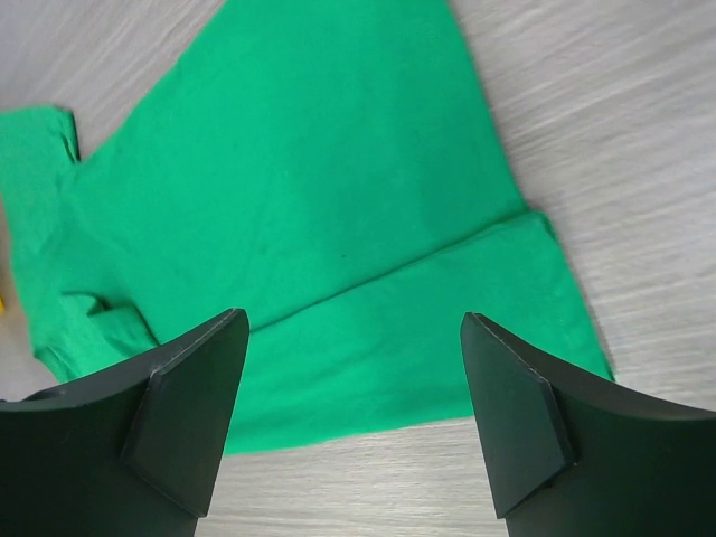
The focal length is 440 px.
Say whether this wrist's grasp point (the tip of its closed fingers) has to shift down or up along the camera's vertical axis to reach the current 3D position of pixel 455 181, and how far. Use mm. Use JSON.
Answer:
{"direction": "up", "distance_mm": 70}

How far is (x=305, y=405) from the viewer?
36.4 centimetres

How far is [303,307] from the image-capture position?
0.34 metres

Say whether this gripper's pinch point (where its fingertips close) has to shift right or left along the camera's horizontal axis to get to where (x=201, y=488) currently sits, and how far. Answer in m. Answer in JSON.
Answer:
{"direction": "left", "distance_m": 0.037}

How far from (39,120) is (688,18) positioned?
538 millimetres

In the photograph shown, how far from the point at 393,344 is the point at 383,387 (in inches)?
1.48

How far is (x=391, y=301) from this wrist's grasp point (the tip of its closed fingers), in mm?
158

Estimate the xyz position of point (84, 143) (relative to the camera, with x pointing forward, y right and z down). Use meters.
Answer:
(0.424, -0.269, -0.121)

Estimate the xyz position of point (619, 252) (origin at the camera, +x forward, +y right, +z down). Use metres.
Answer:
(0.236, 0.141, -0.009)

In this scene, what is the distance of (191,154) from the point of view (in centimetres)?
35.9

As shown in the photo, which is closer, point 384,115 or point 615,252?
point 615,252

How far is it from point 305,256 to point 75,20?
0.31 metres

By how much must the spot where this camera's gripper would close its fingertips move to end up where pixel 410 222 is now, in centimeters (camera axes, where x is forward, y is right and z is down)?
(13.7, 3.6, -4.8)

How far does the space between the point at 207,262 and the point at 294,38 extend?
194mm

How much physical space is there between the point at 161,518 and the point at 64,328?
0.52m

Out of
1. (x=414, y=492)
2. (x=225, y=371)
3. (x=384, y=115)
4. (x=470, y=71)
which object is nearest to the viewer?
(x=225, y=371)

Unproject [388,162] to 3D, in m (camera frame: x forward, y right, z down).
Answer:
(0.284, 0.019, -0.068)

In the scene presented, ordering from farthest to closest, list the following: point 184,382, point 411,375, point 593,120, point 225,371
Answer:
point 411,375, point 593,120, point 225,371, point 184,382

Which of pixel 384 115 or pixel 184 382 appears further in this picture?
pixel 384 115

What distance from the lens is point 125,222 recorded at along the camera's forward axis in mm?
419

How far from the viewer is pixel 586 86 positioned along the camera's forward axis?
22.4 cm

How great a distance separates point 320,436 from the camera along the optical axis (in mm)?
368

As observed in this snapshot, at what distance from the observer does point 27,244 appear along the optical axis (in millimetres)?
514

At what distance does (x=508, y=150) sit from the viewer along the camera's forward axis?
0.817 feet

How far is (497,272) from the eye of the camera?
0.872ft

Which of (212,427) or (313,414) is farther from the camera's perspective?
(313,414)

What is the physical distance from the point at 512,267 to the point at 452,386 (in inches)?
3.72
